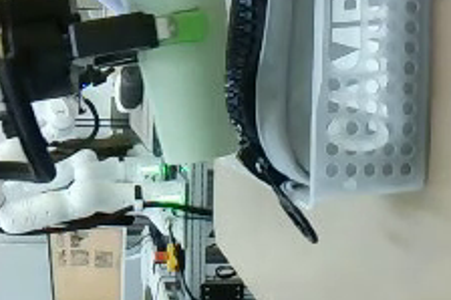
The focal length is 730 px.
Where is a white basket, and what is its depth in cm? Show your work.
Location: (361, 65)
Endpoints: (292, 23), (429, 26)
Span in the image = √((429 - 292)² + (26 - 23)²) = 137 px
Physical span ≈ 8.3 cm
Distance from the camera = focal length · physical span / span in the image = 730 · 8.3 / 137 = 44.2 cm
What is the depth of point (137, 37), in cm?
54.6
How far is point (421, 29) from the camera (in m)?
0.429
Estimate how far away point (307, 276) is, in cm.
66.4
